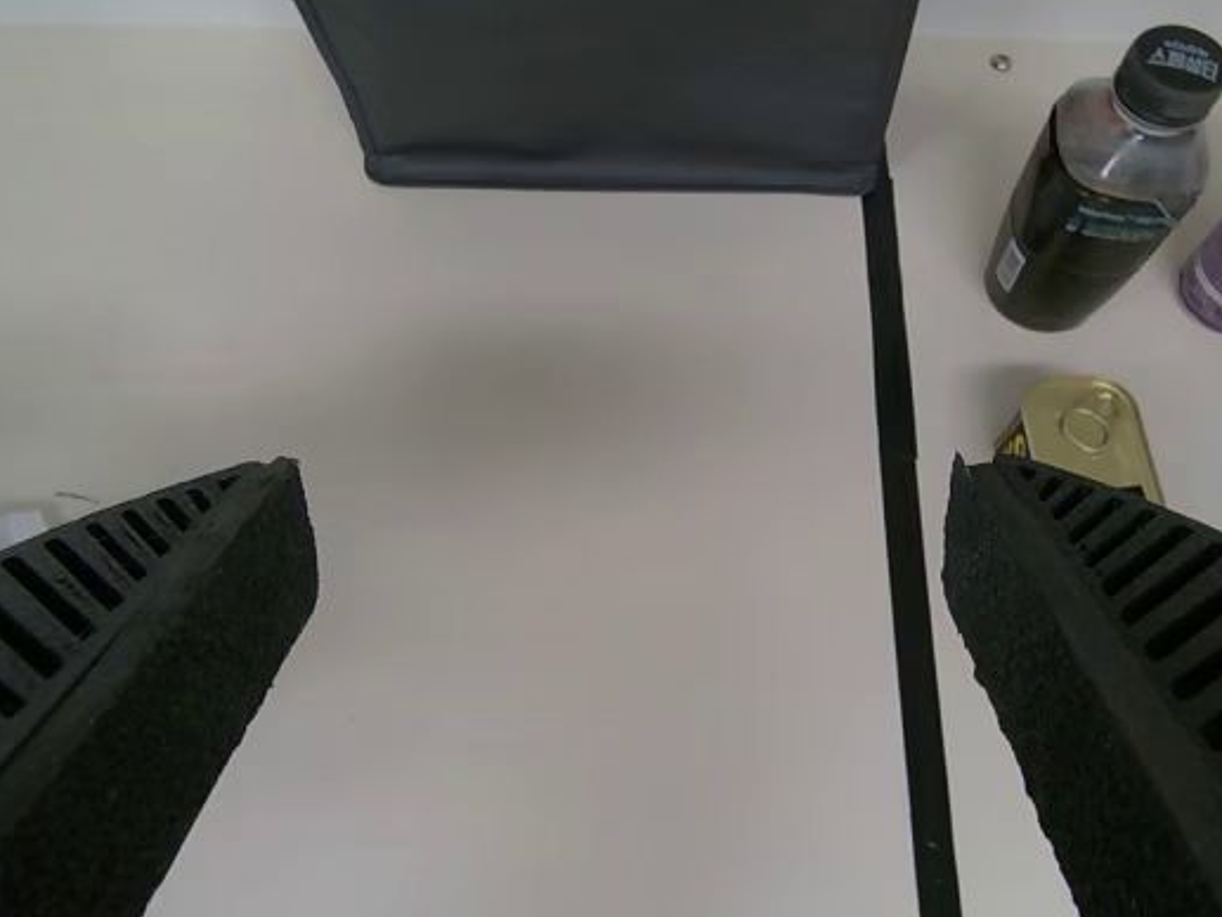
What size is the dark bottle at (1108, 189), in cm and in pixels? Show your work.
Physical span ≈ 15.9 cm
Edge pixels: (1042, 329), (1184, 30)
Span in pixels = sqrt((1184 - 1042)^2 + (329 - 30)^2) = 331 px
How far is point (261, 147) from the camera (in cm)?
55.0
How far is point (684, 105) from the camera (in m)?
0.486
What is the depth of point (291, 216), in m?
0.530
